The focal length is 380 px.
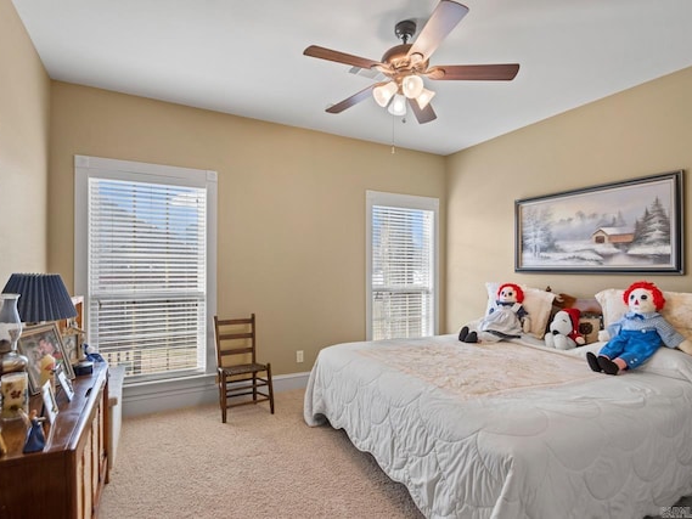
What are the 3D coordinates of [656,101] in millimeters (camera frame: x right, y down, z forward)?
(2386, -1220, 3038)

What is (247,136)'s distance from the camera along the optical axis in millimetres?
3745

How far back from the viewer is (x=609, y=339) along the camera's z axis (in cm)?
280

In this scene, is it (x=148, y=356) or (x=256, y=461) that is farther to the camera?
(x=148, y=356)

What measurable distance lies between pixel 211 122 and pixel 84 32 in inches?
50.7

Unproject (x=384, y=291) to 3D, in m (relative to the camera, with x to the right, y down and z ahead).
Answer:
(0.46, 0.38, 4.60)

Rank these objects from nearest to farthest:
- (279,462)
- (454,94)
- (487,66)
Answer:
(487,66) → (279,462) → (454,94)

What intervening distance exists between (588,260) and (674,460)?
1.90 metres

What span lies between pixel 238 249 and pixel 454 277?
2696 millimetres

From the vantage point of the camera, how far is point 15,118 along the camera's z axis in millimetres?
2073

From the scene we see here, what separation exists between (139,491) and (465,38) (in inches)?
133

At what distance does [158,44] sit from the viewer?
2.48 meters

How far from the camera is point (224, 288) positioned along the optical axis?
3.61m

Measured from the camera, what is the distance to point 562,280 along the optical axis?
3.70 metres

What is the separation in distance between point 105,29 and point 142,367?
2581 mm

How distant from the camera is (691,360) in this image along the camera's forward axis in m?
2.36

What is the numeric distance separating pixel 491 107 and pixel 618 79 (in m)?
0.92

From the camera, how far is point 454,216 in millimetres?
4895

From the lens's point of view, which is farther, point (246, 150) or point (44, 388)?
point (246, 150)

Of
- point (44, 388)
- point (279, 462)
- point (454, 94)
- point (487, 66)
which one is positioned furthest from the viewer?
point (454, 94)

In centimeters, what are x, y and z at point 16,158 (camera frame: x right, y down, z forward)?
(-187, -57, 209)

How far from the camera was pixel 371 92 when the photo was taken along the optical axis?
101 inches

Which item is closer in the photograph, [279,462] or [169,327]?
[279,462]
